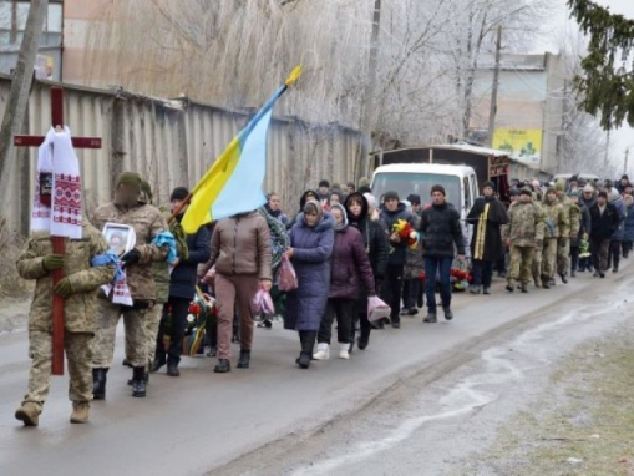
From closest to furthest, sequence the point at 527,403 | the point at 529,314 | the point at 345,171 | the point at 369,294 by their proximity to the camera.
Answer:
the point at 527,403
the point at 369,294
the point at 529,314
the point at 345,171

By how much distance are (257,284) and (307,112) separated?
68.3 feet

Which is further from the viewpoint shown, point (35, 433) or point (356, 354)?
point (356, 354)

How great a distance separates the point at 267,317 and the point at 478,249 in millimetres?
8059

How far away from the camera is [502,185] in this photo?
30096 mm

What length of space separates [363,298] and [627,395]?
3338 mm

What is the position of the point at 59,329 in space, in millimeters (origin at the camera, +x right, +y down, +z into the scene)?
(-1814, 644, 9490)

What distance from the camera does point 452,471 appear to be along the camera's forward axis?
892 cm

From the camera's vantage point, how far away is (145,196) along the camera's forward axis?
1134 cm

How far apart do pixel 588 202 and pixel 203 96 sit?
9.46m

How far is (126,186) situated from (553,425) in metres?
3.97

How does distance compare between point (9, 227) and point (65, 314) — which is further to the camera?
point (9, 227)

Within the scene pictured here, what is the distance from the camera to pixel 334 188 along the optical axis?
71.5ft

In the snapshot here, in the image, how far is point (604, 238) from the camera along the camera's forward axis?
28893 mm

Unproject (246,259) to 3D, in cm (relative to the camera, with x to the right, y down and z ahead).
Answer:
(-69, 21, 1308)

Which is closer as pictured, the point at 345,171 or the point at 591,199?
the point at 591,199

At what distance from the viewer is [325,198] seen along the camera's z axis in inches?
813

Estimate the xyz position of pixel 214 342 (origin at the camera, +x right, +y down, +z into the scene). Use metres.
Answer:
(-1.10, 1.12, 14.45)

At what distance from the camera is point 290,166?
105 ft

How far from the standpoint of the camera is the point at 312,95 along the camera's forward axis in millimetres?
34068

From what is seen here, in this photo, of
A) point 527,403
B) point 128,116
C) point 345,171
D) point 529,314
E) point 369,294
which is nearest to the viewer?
point 527,403

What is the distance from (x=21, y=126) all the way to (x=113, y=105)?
454cm

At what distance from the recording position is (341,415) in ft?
35.9
